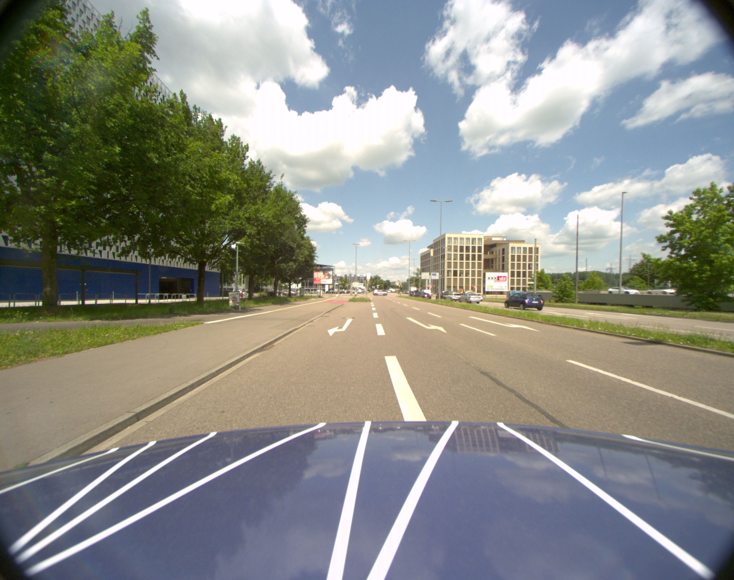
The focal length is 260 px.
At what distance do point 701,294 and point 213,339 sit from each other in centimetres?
3369

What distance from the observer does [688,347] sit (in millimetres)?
6422

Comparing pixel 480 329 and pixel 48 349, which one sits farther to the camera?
pixel 480 329

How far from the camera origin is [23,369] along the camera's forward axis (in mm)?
4729

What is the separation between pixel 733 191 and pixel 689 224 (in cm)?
299

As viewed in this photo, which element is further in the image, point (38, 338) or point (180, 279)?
point (180, 279)

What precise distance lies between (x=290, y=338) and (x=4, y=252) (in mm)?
25894

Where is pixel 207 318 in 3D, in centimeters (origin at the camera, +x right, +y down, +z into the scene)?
(-808, 130, 1294)

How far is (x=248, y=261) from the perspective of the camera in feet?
81.3

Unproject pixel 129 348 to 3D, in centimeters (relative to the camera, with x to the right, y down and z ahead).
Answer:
(-620, 143, 668)

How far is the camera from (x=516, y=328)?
10.6 metres

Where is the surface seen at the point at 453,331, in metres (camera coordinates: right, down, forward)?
(3.30, 1.51, 10.04)

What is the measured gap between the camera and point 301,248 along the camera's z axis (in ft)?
121

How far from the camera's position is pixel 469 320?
13702mm

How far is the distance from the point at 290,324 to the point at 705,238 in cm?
3040

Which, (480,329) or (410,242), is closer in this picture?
(480,329)

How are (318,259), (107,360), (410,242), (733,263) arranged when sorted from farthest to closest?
(410,242)
(318,259)
(733,263)
(107,360)

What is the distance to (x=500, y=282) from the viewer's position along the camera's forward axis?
5885cm

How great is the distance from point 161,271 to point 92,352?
1399 inches

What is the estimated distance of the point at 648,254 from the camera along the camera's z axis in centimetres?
2227

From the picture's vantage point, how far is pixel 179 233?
1642 cm

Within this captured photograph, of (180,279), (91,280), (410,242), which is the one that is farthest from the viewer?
(410,242)

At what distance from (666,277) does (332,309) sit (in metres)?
29.0
